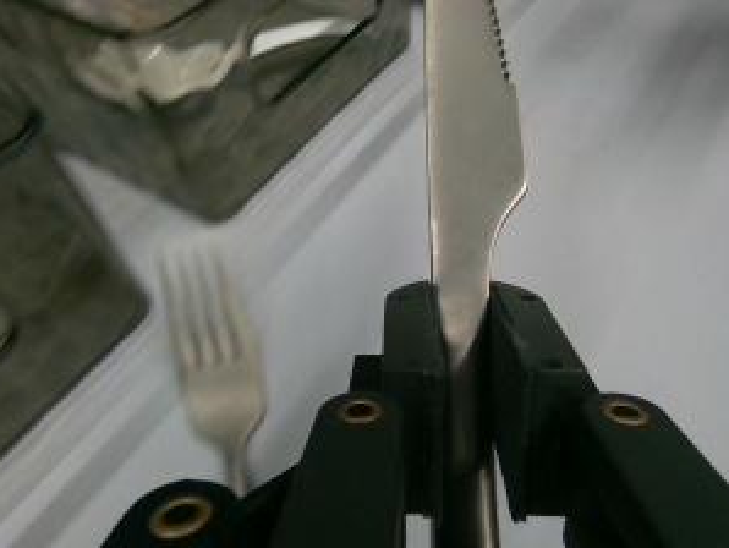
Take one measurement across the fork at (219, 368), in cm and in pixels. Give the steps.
Physical size ≈ 2.6 cm
Opposite edges: (180, 377), (262, 359)
Size in the image = √((262 - 180)² + (377 - 359)²) = 84 px
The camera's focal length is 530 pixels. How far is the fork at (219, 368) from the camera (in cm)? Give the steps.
Distance from the camera = focal length · physical size / size in the image = 530 · 2.6 / 84 = 16.4 cm
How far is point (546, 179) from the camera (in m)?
0.222
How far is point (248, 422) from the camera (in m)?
0.161
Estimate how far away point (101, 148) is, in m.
0.201
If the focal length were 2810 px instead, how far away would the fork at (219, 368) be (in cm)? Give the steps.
Distance from the camera = focal length · physical size / size in the image = 2810 · 2.6 / 84 = 87.0 cm
